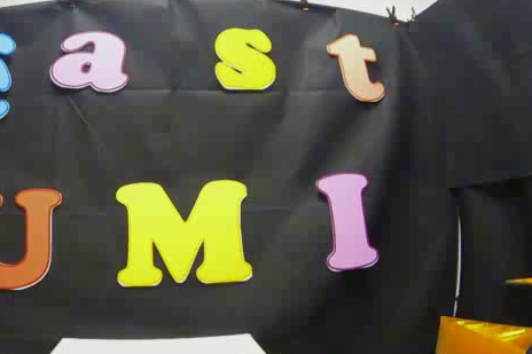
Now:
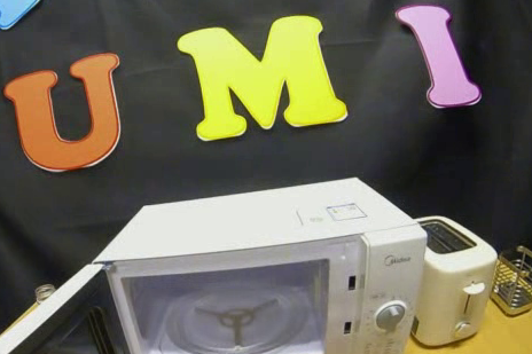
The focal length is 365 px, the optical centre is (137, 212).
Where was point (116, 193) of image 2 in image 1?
[36, 316]
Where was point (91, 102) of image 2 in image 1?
[28, 232]
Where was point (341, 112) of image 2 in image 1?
[246, 273]
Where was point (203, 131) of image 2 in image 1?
[123, 277]
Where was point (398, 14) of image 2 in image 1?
[318, 183]
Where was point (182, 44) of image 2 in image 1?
[120, 194]
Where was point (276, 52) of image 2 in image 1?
[201, 214]
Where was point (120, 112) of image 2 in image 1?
[53, 248]
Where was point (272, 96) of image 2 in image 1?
[189, 254]
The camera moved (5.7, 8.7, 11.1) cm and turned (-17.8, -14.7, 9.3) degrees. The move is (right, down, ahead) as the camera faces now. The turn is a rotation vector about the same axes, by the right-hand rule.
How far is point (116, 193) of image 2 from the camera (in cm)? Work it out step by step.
In image 1: (36, 316)
Lens distortion: too large to triangulate
Depth by eye ≈ 89.6 cm
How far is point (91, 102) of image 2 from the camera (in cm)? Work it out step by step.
In image 1: (28, 232)
Lens distortion: too large to triangulate
Depth by eye ≈ 85.2 cm
